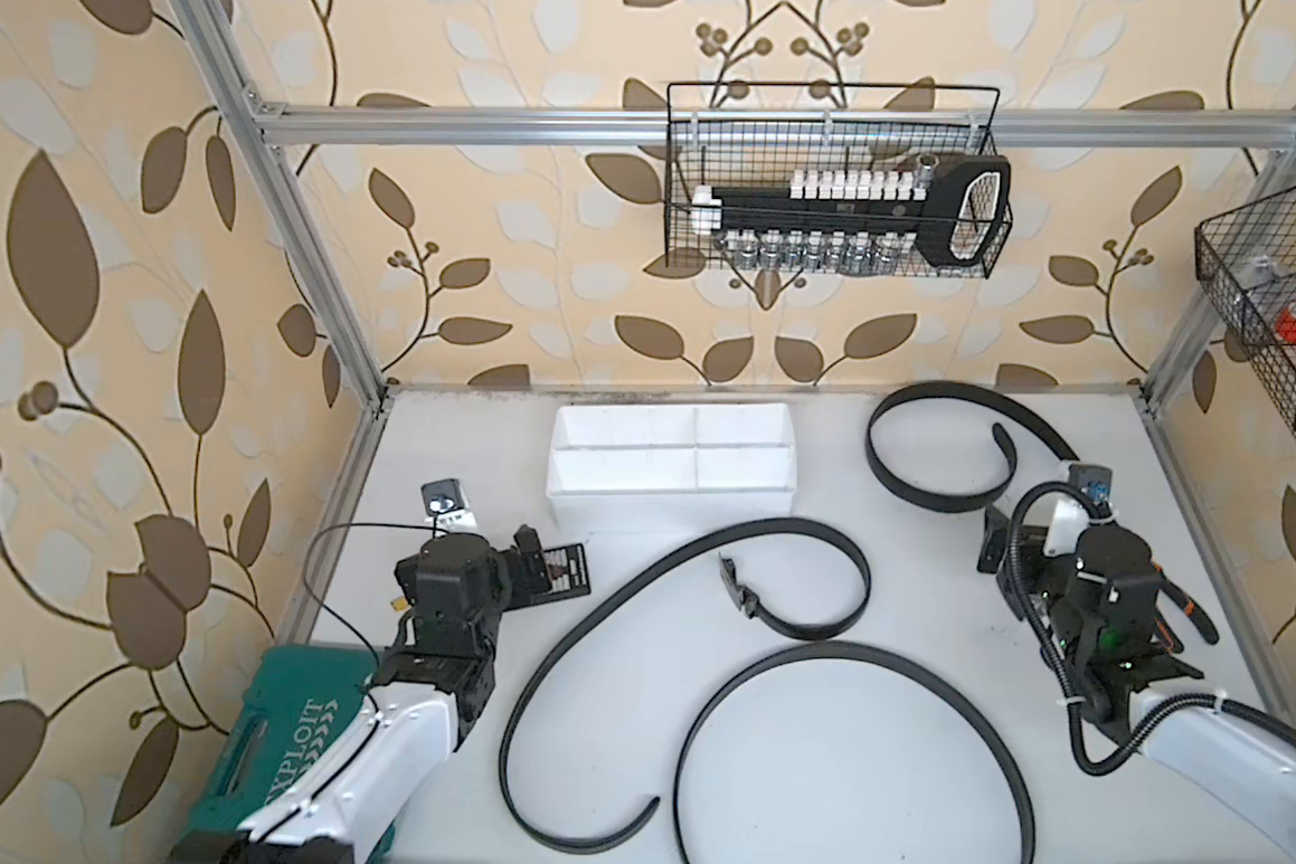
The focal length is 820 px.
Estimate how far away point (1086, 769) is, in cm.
61.9
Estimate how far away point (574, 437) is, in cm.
116.1
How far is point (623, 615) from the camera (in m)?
1.00
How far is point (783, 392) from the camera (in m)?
1.24
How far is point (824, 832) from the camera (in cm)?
83.7
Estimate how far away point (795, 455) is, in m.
1.06
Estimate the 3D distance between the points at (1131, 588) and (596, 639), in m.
0.58
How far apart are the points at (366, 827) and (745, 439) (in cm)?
76.7
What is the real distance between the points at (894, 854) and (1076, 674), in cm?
28.9
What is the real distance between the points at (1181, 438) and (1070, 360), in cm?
20.7
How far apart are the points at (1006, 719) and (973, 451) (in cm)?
39.5
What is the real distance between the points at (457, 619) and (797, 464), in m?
0.51
